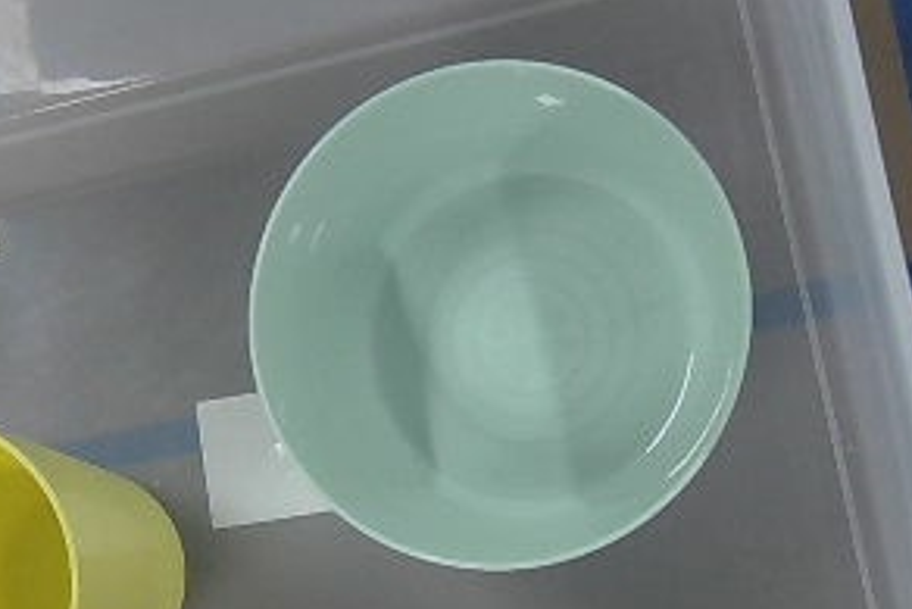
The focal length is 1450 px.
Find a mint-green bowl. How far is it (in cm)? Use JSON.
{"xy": [504, 285], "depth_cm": 38.6}
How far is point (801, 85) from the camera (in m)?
0.38
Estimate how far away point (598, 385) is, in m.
0.38
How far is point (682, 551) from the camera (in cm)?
37.9
